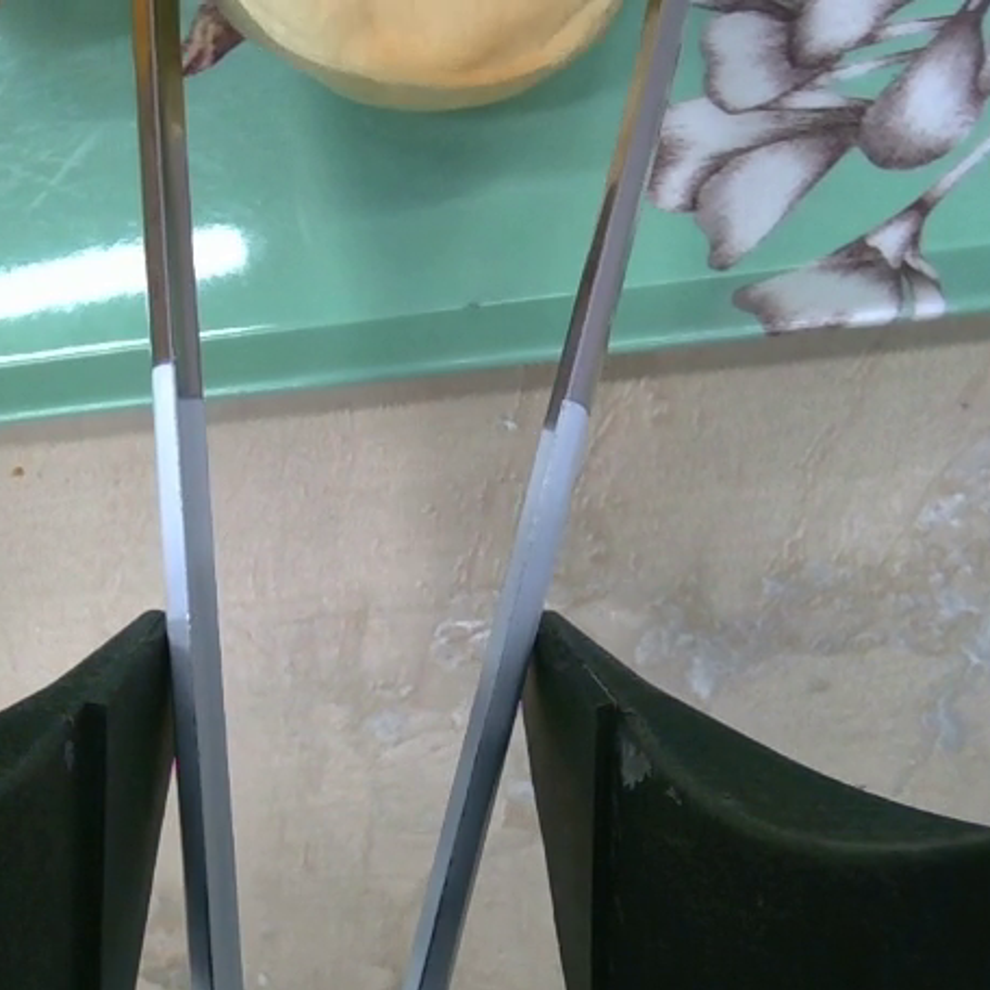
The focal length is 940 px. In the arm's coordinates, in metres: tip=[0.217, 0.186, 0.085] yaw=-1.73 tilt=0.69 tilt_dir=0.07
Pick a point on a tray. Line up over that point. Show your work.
Tray: pixel (936, 157)
Spot straight below the gripper: (417, 530)
Offset right in the image ≈ 0.102 m
Offset up in the image ≈ 0.079 m
Image right, in the arm's axes = (cos(yaw), sin(yaw)) = (cos(-1.73), sin(-1.73)) = (-0.159, -0.987)
Image up, in the arm's axes = (-sin(yaw), cos(yaw)) = (0.987, -0.159)
Move = offset right * image right + offset up * image up = 0.102 * (-0.159, -0.987) + 0.079 * (0.987, -0.159) = (0.062, -0.113) m
Target = tip + move = (0.217, 0.186) + (0.062, -0.113) = (0.279, 0.073) m
Length of the move = sqrt(0.062^2 + (-0.113)^2) = 0.129 m
Lined up already (within 0.02 m)? 0.129 >= 0.02, so no
